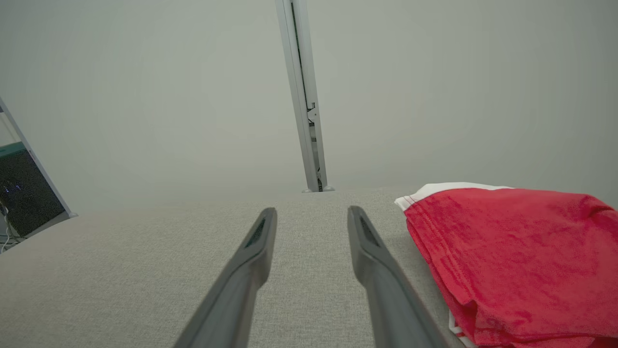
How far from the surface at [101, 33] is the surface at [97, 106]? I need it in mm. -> 211 millimeters
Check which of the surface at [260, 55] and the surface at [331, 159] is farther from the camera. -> the surface at [331, 159]
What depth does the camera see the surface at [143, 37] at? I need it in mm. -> 618 millimeters
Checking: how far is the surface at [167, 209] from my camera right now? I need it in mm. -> 505 millimeters
